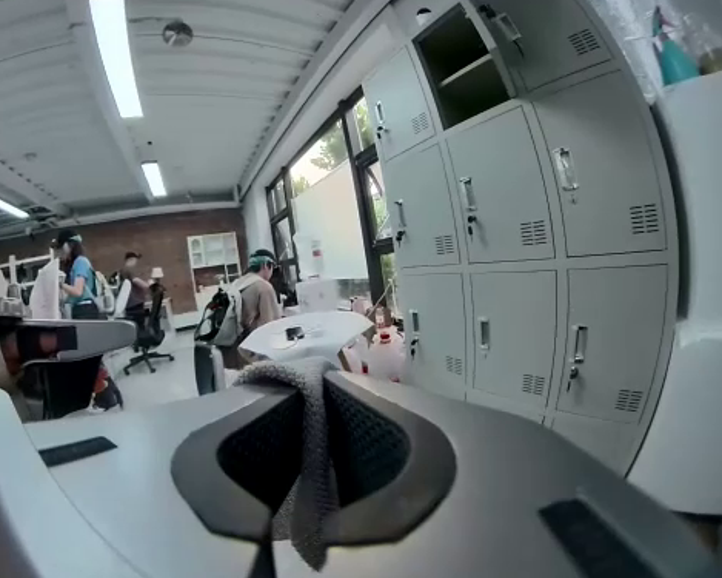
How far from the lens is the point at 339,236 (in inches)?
101.18

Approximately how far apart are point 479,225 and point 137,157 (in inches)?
152.99

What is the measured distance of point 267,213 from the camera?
3979 millimetres

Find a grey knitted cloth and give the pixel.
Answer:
(316,475)

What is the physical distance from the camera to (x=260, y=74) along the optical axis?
1555mm

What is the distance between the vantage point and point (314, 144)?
2.56 m

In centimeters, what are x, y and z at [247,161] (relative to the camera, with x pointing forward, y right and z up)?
(332.1, -194.0, 219.8)

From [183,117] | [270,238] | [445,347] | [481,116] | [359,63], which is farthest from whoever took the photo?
[270,238]

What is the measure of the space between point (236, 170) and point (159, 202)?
175.2cm

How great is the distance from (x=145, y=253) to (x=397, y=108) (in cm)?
492.6

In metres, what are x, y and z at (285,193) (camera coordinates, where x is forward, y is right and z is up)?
(3.375, -1.193, 1.525)

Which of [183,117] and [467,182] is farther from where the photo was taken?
[183,117]

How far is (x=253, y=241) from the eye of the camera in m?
4.12

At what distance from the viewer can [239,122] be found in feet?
7.27

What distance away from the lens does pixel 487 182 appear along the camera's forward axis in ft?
2.06

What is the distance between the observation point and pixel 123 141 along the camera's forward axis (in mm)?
1456

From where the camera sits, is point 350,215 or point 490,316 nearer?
point 490,316

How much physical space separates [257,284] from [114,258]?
422.8 cm
